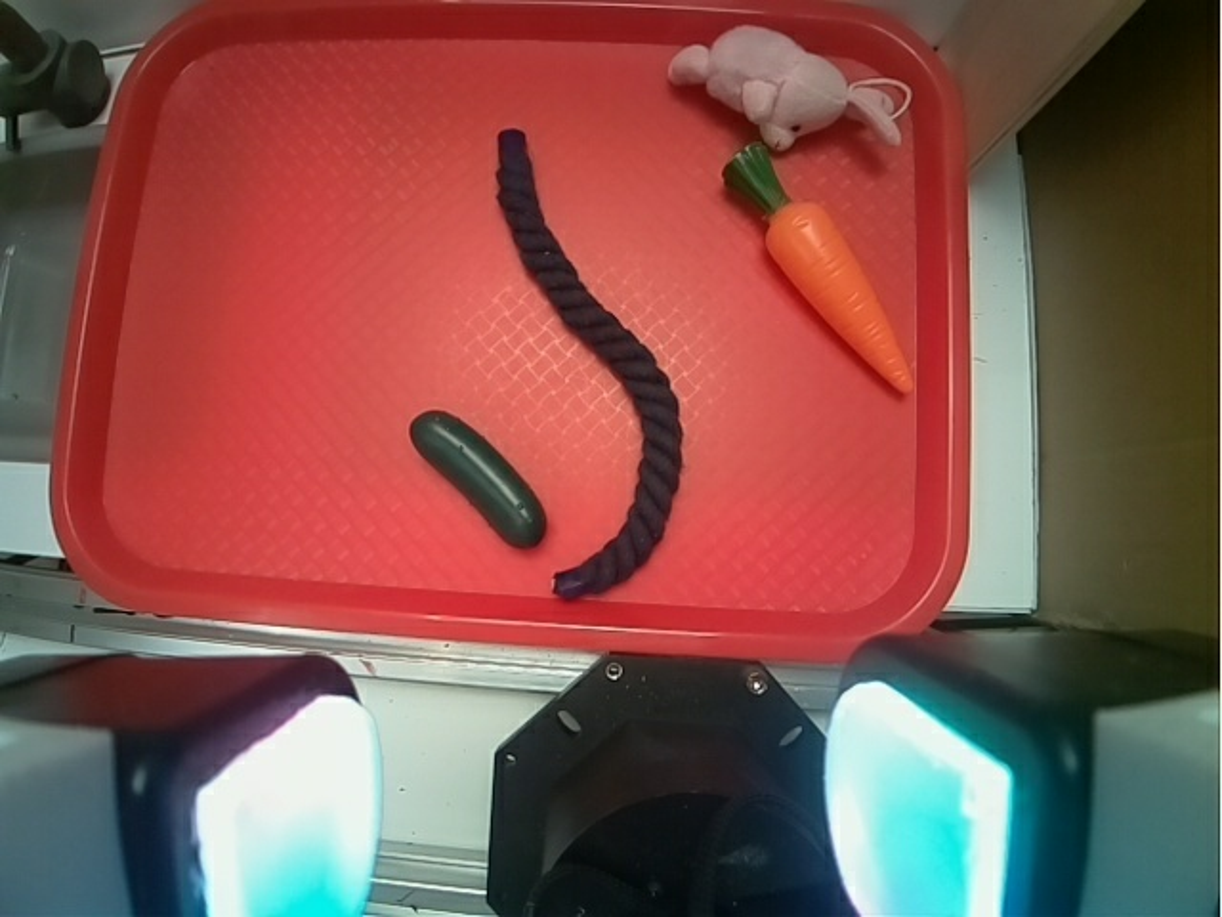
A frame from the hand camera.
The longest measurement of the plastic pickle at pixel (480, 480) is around 7.5 cm.
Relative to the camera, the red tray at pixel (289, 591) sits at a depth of 28.1 cm.
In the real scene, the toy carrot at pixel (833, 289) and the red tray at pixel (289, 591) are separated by 27.7 cm, point to point.
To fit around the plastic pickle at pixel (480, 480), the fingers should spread 2.3 cm.
